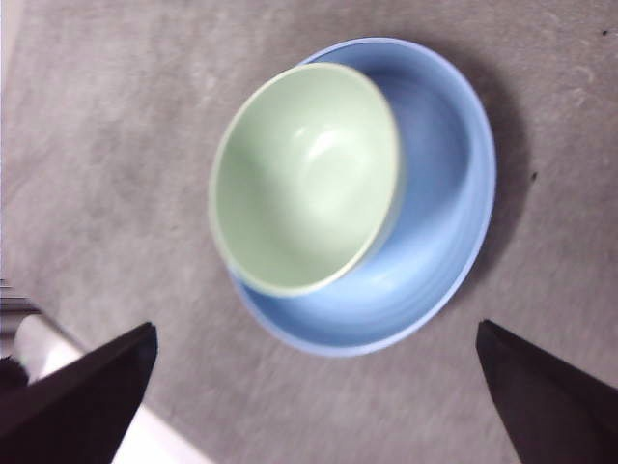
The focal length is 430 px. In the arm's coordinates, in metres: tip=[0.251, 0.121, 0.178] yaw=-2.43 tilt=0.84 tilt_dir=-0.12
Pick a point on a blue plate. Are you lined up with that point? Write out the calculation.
Blue plate: at (379, 304)
Spot straight below the gripper: (482, 333)
Gap right in the picture ≈ -0.060 m
Gap up in the picture ≈ 0.016 m
Picture right, in the arm's axes = (cos(yaw), sin(yaw)) = (cos(-2.43), sin(-2.43)) = (-0.757, -0.653)
Picture up, in the arm's axes = (-sin(yaw), cos(yaw)) = (0.653, -0.757)
Move = gap right · picture right + gap up · picture up = -0.060 · (-0.757, -0.653) + 0.016 · (0.653, -0.757) = (0.056, 0.027) m
New position = tip + move = (0.251, 0.121) + (0.056, 0.027) = (0.307, 0.148) m
Length of the move = √(0.056² + 0.027²) = 0.062 m
Lined up (within 0.02 m)? 0.062 ≥ 0.02, so no
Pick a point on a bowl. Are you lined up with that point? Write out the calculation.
Bowl: at (305, 181)
Spot straight below the gripper: (482, 333)
Gap right in the picture ≈ -0.116 m
Gap up in the picture ≈ 0.106 m
Picture right, in the arm's axes = (cos(yaw), sin(yaw)) = (cos(-2.43), sin(-2.43)) = (-0.757, -0.653)
Picture up, in the arm's axes = (-sin(yaw), cos(yaw)) = (0.653, -0.757)
Move = gap right · picture right + gap up · picture up = -0.116 · (-0.757, -0.653) + 0.106 · (0.653, -0.757) = (0.157, -0.004) m
New position = tip + move = (0.251, 0.121) + (0.157, -0.004) = (0.408, 0.117) m
Length of the move = √(0.157² + (-0.004)²) = 0.157 m
Lined up (within 0.02 m)? 0.157 ≥ 0.02, so no
